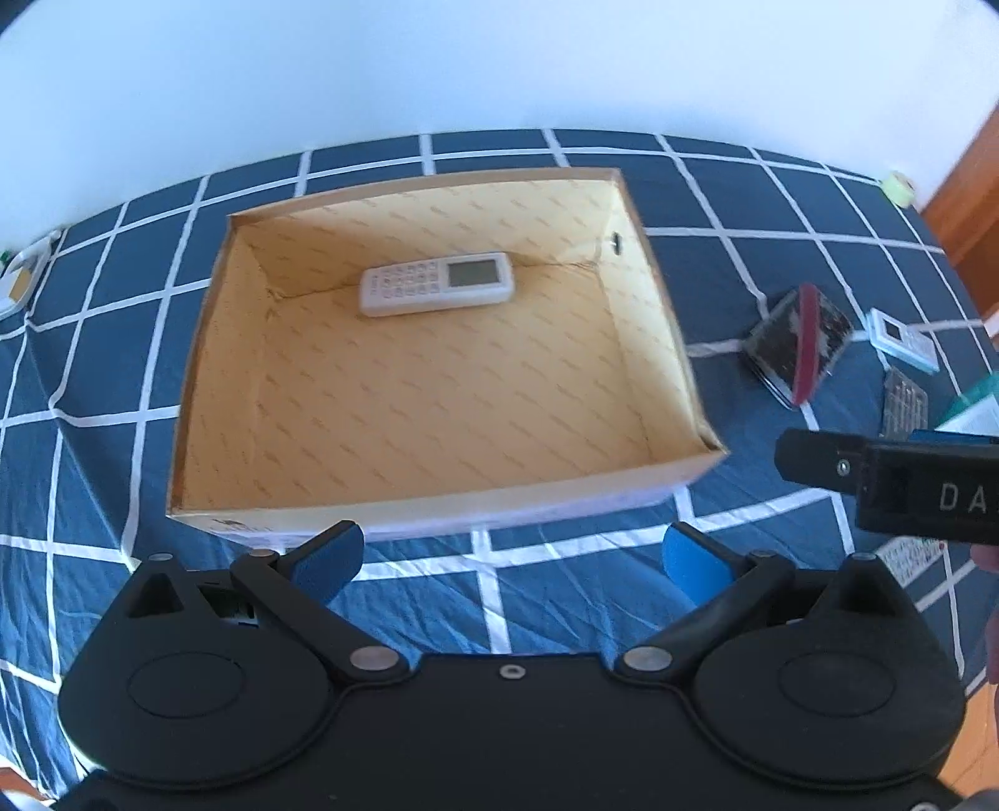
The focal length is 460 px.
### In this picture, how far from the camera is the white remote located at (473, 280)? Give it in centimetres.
37.8 cm

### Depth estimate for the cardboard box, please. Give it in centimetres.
35.7 cm

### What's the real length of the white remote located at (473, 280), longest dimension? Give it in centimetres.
13.0 cm

